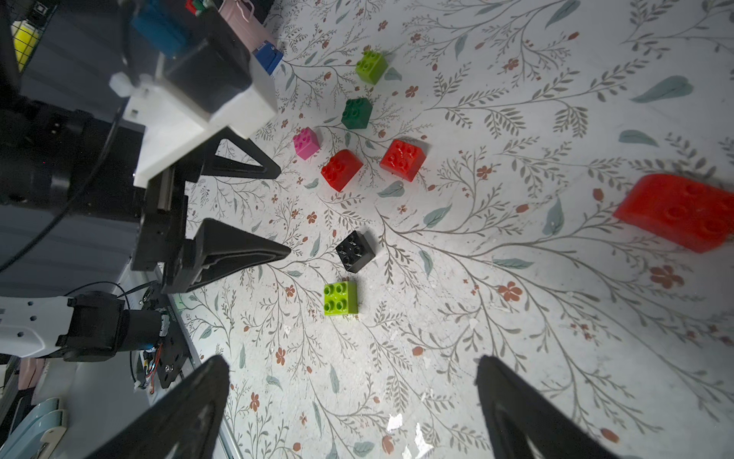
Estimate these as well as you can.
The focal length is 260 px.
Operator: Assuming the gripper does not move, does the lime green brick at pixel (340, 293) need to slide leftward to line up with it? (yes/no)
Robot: No.
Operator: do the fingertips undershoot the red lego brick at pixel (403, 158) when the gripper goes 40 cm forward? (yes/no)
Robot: No.
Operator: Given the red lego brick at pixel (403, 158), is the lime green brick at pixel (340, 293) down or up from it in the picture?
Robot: Down.
